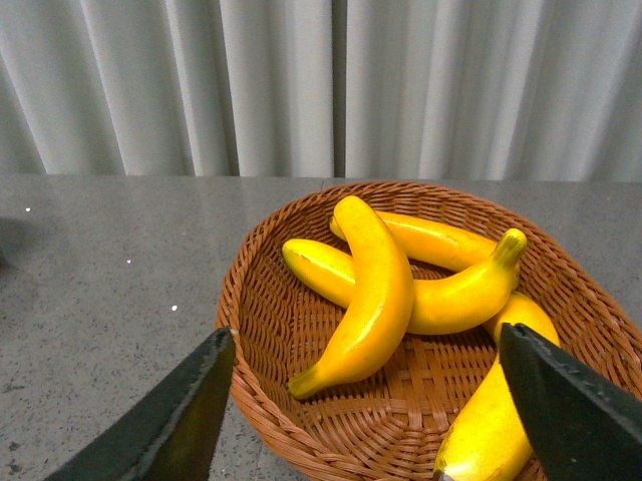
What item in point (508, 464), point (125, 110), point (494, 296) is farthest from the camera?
point (125, 110)

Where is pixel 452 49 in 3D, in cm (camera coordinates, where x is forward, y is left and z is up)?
(54.3, -18.0, 26.9)

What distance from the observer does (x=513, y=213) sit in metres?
0.36

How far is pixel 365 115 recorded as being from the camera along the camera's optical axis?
0.59 metres

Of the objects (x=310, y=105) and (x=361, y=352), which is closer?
(x=361, y=352)

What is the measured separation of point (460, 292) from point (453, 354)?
53 mm

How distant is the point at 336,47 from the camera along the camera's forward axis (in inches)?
22.10

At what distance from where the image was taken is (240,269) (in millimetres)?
299

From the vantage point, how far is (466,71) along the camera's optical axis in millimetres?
572

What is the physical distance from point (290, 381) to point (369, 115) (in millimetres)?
447

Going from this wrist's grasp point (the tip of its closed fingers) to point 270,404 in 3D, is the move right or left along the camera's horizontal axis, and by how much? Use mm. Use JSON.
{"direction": "left", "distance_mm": 32}

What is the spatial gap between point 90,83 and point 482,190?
2.068 feet

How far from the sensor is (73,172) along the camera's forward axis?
26.73 inches

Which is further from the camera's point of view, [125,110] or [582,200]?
[125,110]

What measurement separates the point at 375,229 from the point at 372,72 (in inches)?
13.78

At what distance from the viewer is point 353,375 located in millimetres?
243

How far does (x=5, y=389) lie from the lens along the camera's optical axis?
279 millimetres

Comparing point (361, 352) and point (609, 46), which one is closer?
point (361, 352)

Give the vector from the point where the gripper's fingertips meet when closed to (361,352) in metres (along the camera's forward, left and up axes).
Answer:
(0.141, -0.016, -0.042)

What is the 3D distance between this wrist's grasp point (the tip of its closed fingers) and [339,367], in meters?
0.15

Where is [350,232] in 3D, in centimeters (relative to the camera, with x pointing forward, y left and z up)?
(31.8, -2.3, 1.0)

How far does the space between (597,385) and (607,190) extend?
0.63 m

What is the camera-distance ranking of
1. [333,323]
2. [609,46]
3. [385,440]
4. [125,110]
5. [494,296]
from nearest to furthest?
[385,440] → [494,296] → [333,323] → [609,46] → [125,110]

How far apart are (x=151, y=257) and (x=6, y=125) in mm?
452

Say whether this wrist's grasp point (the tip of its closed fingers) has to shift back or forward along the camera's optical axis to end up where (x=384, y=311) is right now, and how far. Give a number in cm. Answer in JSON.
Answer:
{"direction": "forward", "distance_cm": 14.9}

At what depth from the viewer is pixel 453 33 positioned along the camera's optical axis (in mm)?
533

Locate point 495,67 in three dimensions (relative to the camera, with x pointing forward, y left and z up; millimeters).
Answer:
(567, -248, 255)
